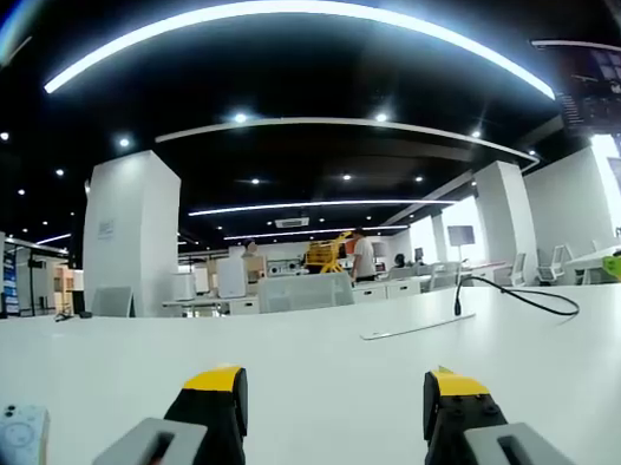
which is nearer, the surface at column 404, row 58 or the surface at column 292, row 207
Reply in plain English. The surface at column 404, row 58 is closest.
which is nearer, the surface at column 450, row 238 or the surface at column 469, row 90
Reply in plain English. The surface at column 469, row 90 is closest.
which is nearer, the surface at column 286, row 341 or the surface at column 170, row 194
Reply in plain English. The surface at column 286, row 341 is closest.
